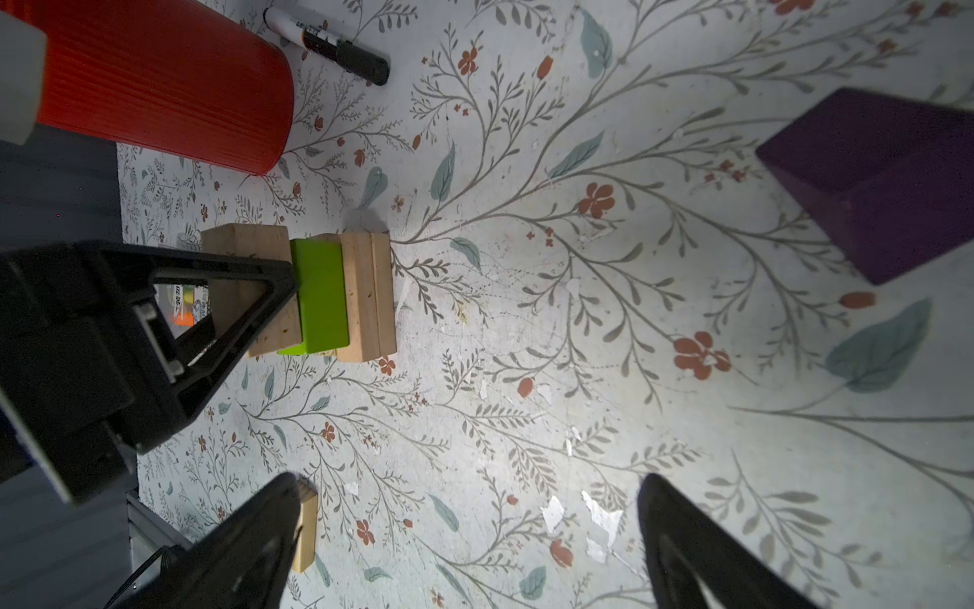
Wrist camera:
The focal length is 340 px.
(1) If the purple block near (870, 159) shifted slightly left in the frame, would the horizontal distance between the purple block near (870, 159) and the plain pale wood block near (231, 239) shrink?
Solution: Yes
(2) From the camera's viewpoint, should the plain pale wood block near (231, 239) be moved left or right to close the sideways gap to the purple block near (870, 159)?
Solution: Right
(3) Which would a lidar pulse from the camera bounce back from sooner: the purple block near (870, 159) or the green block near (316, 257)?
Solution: The purple block
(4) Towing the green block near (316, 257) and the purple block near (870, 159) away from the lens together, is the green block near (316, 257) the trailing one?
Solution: No
